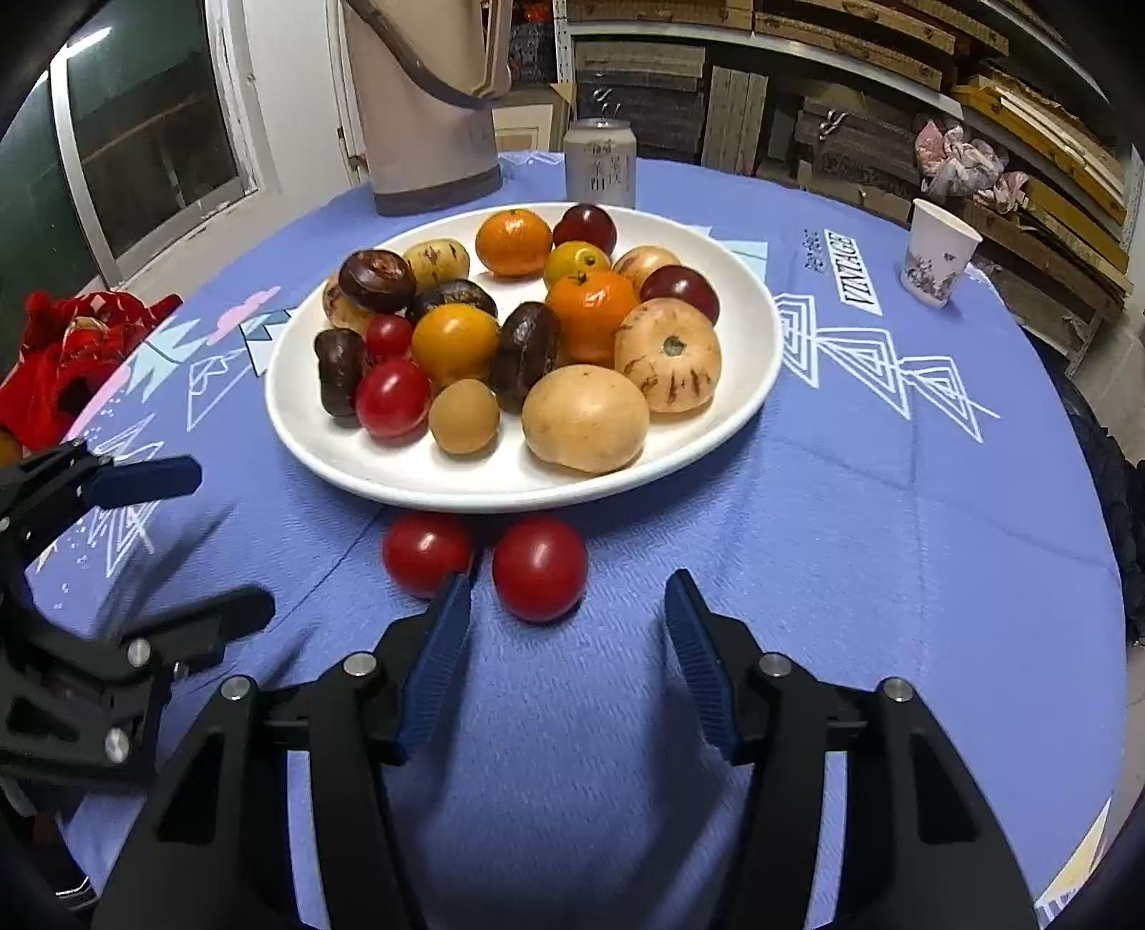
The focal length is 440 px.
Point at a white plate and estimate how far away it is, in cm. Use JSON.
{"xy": [415, 476], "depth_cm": 16.5}
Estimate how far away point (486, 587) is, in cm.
14.6
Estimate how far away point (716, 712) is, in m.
0.07
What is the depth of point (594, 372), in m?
0.15
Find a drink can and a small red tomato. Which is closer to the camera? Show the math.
Drink can: pixel (598, 143), depth ≈ 29.4 cm
Small red tomato: pixel (542, 556), depth ≈ 12.4 cm
Compare the depths: 12.4 < 29.4
Closer to the camera: small red tomato
